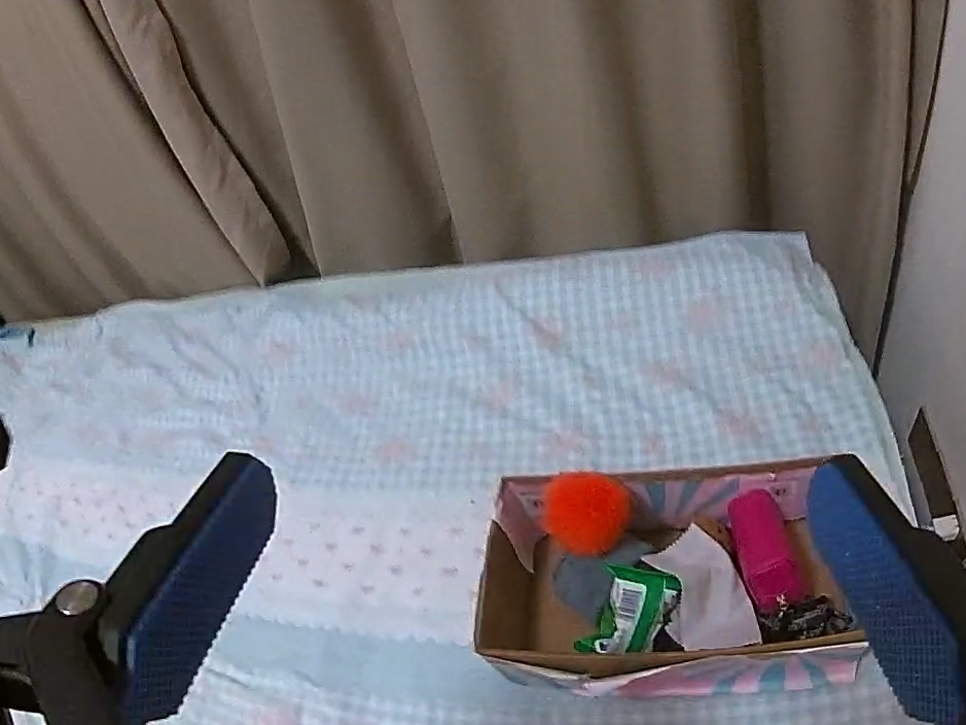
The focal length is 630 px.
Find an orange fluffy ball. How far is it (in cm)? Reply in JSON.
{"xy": [588, 508], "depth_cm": 48.2}
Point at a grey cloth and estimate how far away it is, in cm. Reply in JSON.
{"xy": [577, 577], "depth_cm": 48.3}
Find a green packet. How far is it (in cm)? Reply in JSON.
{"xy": [646, 595], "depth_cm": 43.8}
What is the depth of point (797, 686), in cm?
40.9
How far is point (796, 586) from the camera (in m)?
0.430
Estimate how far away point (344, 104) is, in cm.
85.8
